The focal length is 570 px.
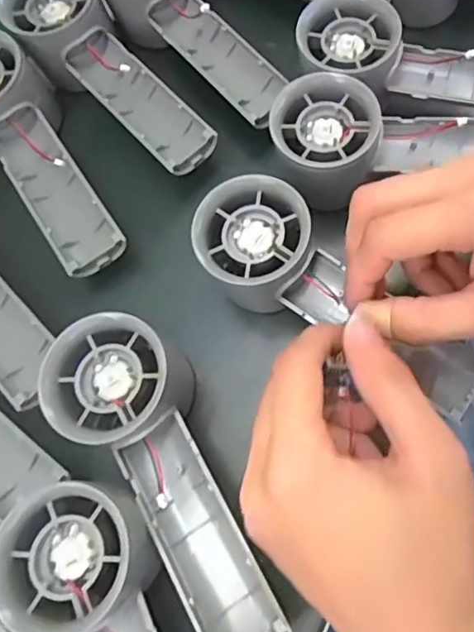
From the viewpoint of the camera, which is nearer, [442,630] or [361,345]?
[442,630]

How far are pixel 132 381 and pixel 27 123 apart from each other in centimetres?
17.1

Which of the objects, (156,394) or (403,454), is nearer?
(403,454)

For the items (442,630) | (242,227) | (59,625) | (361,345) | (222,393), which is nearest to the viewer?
(442,630)

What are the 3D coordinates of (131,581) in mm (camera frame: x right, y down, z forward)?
(-43, 112, 264)

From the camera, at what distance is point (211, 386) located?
0.33 m

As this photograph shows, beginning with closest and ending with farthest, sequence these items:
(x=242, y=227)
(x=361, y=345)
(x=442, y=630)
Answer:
1. (x=442, y=630)
2. (x=361, y=345)
3. (x=242, y=227)

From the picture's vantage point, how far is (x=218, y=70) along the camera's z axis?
0.34m

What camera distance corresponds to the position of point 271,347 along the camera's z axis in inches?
13.52

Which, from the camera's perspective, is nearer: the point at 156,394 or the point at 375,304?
the point at 375,304

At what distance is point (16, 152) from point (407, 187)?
235mm

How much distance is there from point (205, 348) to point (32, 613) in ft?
0.47

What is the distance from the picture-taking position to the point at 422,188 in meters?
0.22

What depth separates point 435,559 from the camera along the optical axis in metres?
0.19

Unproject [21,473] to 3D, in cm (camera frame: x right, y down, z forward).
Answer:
(-10.0, 7.3, 29.8)

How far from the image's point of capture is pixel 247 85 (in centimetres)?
33.2

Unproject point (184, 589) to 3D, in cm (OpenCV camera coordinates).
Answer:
(-2.0, 11.6, 26.4)

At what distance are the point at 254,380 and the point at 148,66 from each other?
0.20 m

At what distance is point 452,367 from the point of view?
266mm

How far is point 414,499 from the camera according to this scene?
0.640ft

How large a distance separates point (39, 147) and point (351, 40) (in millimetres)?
191

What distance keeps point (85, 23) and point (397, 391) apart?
0.923ft

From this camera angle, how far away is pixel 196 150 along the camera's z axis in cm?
32.2
